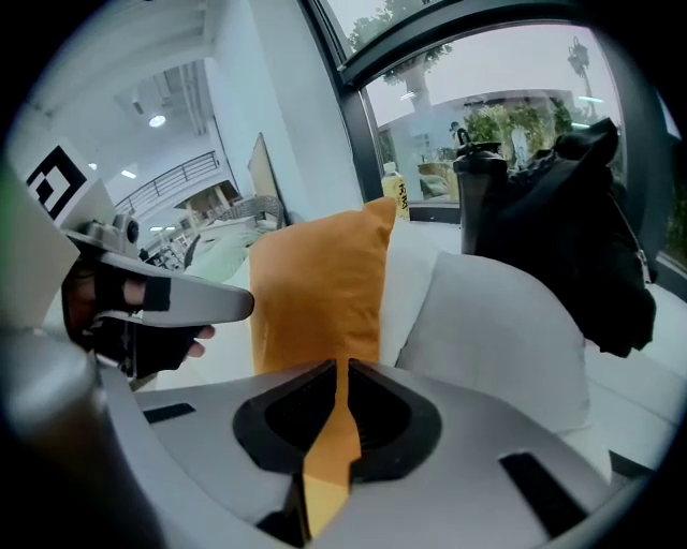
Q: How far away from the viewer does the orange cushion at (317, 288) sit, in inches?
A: 4.9
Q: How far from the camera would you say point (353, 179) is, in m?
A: 0.618
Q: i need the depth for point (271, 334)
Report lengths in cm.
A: 12.5
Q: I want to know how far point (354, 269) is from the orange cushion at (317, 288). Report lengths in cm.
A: 3.3
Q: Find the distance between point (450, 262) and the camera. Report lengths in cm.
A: 18.6
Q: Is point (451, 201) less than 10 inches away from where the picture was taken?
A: Nope.
